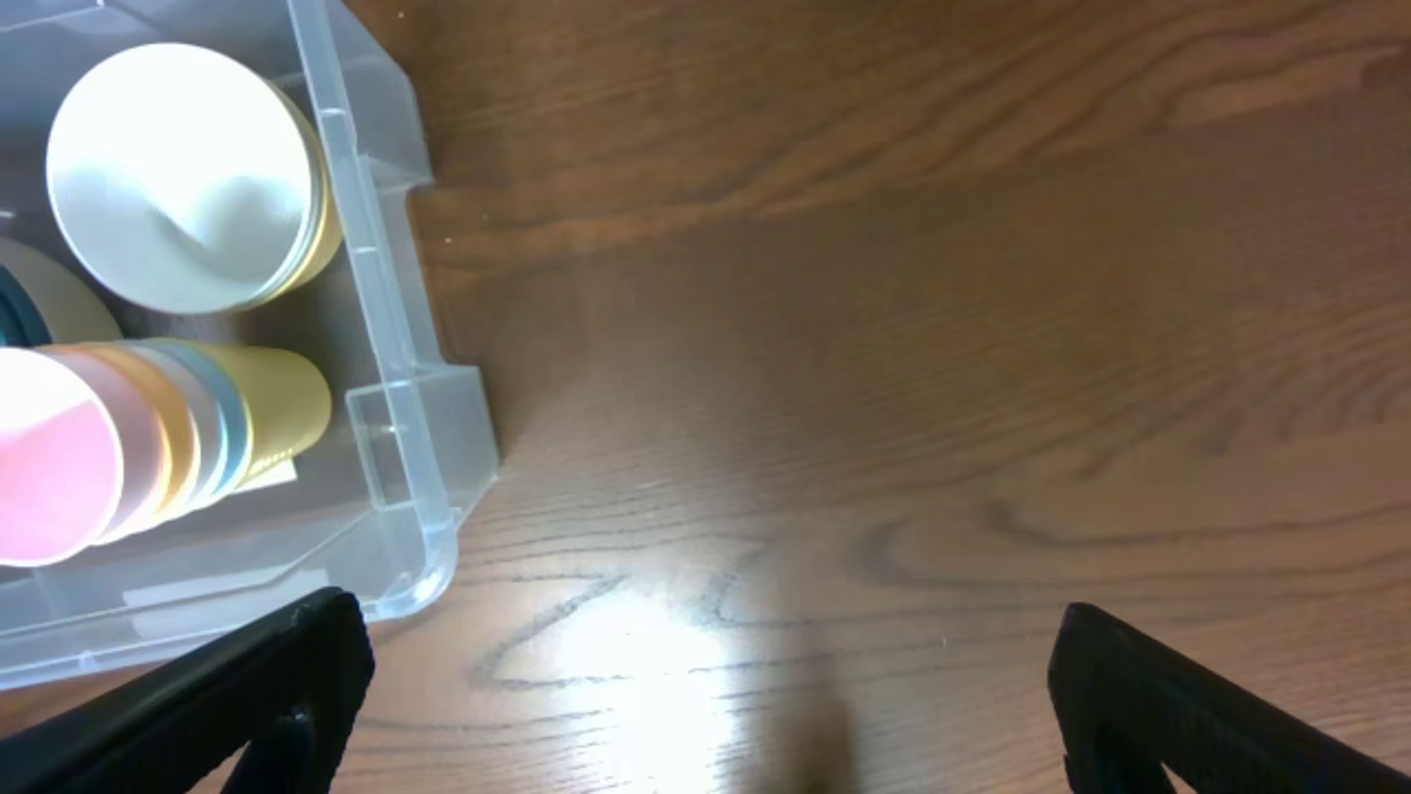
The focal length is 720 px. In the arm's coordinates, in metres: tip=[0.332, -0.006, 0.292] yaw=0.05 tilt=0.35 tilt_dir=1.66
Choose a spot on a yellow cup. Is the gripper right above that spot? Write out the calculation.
Yellow cup: pixel (281, 384)
Going straight down, the gripper lands at: (708, 414)
Gap right in the image: about -0.207 m
Gap up in the image: about 0.018 m
Image right, in the arm's axes = (cos(yaw), sin(yaw)) = (cos(0.05), sin(0.05)) = (0.999, 0.050)
Image up, in the arm's axes = (-sin(yaw), cos(yaw)) = (-0.050, 0.999)
Move = gap right * image right + gap up * image up = -0.207 * (0.999, 0.050) + 0.018 * (-0.050, 0.999) = (-0.208, 0.008) m
New position = tip + move = (0.332, -0.006) + (-0.208, 0.008) = (0.124, 0.002) m
Distance to move = sqrt((-0.208)^2 + 0.008^2) = 0.208 m
Lined up (within 0.02 m)? 0.208 >= 0.02, so no
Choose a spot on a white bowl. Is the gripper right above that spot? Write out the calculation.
White bowl: pixel (184, 175)
Going straight down, the gripper lands at: (708, 414)
Gap right in the image: about -0.256 m
Gap up in the image: about 0.120 m
Image right, in the arm's axes = (cos(yaw), sin(yaw)) = (cos(0.05), sin(0.05)) = (0.999, 0.050)
Image up, in the arm's axes = (-sin(yaw), cos(yaw)) = (-0.050, 0.999)
Move = gap right * image right + gap up * image up = -0.256 * (0.999, 0.050) + 0.120 * (-0.050, 0.999) = (-0.262, 0.107) m
New position = tip + move = (0.332, -0.006) + (-0.262, 0.107) = (0.070, 0.101) m
Distance to move = sqrt((-0.262)^2 + 0.107^2) = 0.283 m
Lined up (within 0.02 m)? 0.283 >= 0.02, so no
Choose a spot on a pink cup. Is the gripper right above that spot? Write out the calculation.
Pink cup: pixel (60, 451)
Going straight down, the gripper lands at: (708, 414)
Gap right in the image: about -0.220 m
Gap up in the image: about 0.002 m
Image right, in the arm's axes = (cos(yaw), sin(yaw)) = (cos(0.05), sin(0.05)) = (0.999, 0.050)
Image up, in the arm's axes = (-sin(yaw), cos(yaw)) = (-0.050, 0.999)
Move = gap right * image right + gap up * image up = -0.220 * (0.999, 0.050) + 0.002 * (-0.050, 0.999) = (-0.220, -0.009) m
New position = tip + move = (0.332, -0.006) + (-0.220, -0.009) = (0.112, -0.015) m
Distance to move = sqrt((-0.220)^2 + (-0.009)^2) = 0.220 m
Lined up (within 0.02 m)? 0.220 >= 0.02, so no
